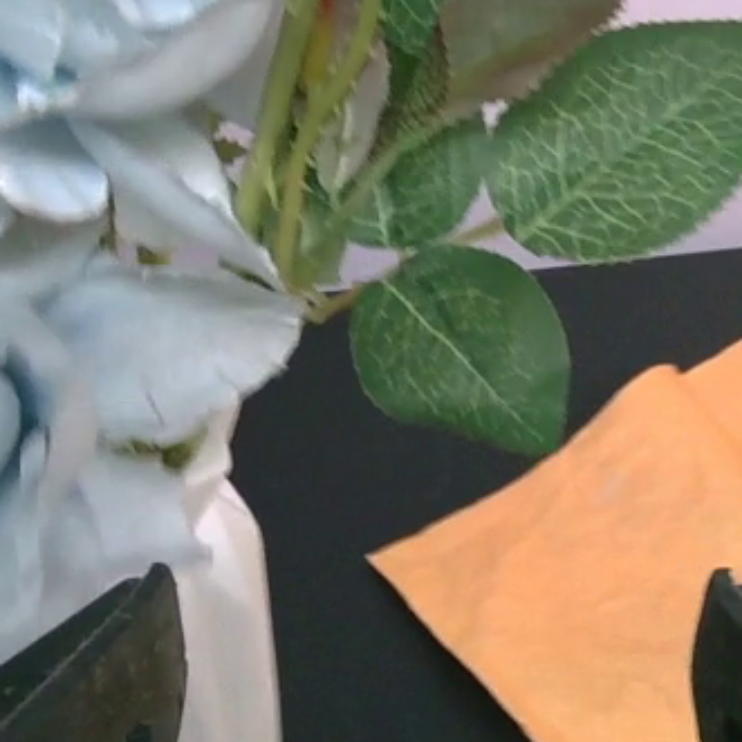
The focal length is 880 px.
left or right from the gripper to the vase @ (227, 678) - Left
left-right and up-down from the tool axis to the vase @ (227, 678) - Left 2.2 in; down 4.3 in
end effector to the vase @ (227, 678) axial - 3.6 in
